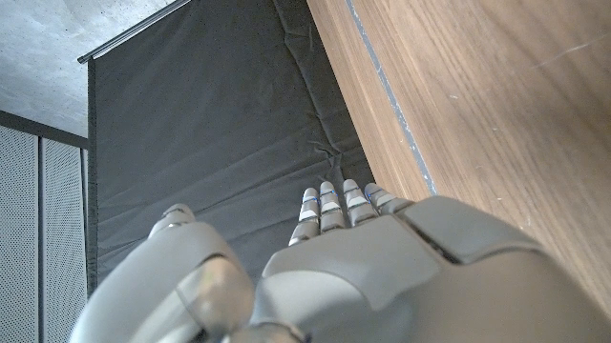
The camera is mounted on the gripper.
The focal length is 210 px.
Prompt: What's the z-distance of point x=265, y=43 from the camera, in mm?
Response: 689 mm

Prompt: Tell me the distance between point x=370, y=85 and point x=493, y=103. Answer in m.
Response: 0.231 m

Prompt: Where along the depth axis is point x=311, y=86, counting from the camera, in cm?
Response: 61.7 cm

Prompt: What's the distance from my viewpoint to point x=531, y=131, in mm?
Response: 123 mm

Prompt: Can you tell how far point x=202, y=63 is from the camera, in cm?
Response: 72.7 cm

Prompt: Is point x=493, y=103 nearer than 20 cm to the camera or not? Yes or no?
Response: Yes

